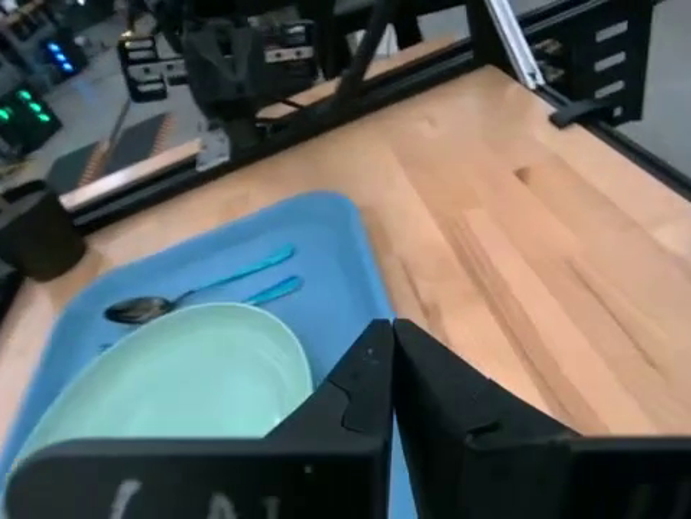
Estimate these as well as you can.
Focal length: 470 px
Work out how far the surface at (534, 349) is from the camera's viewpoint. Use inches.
Estimated at 12.6 in.
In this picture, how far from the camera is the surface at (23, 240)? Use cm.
It's 57.5 cm away.
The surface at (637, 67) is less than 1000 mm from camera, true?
yep
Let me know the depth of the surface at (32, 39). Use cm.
It's 460.6 cm away.
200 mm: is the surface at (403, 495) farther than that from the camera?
yep
